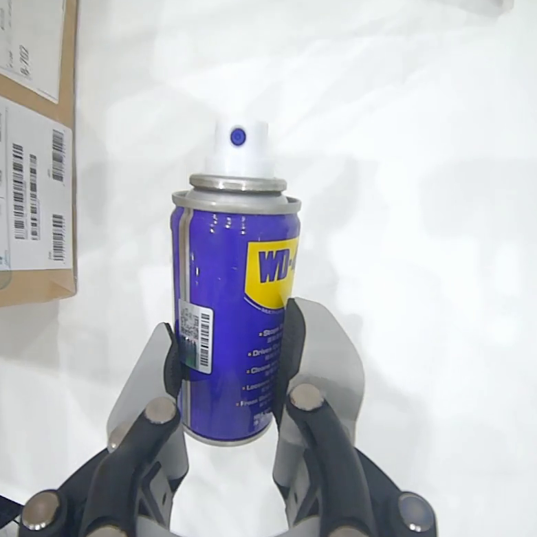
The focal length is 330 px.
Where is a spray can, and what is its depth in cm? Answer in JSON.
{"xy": [233, 225], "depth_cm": 9.2}
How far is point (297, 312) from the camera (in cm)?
10.9
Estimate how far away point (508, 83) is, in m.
0.16
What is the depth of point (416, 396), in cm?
20.7
